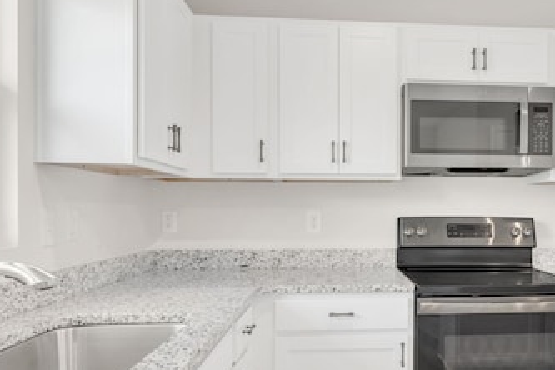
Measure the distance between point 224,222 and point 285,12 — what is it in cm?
116

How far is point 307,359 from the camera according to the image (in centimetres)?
218

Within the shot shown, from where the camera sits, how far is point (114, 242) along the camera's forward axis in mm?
2394

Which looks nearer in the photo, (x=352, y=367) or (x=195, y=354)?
(x=195, y=354)

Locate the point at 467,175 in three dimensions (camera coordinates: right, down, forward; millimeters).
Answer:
(1015, -51, 2682)

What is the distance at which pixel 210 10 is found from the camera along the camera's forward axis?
9.69 ft

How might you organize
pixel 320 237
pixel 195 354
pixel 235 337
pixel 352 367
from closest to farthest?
pixel 195 354 → pixel 235 337 → pixel 352 367 → pixel 320 237

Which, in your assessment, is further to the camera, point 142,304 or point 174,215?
point 174,215

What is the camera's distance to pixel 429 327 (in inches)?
82.4

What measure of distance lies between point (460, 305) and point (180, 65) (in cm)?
154

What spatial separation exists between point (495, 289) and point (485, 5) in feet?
5.35

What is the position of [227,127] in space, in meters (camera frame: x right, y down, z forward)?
(-0.21, -0.26, 2.56)

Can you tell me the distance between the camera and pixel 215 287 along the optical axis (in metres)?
2.17

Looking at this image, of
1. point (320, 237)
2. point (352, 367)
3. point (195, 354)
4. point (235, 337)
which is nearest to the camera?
point (195, 354)

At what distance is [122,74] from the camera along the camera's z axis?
1.84 metres

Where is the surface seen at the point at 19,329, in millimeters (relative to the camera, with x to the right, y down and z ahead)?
(-654, 380, 1508)

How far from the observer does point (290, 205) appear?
9.29ft

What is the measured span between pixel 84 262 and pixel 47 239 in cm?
28

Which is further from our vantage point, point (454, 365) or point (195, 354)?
point (454, 365)

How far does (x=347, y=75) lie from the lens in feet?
8.20

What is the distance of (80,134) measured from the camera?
73.1 inches

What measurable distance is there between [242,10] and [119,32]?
4.01ft

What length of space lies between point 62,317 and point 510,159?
1.92 meters
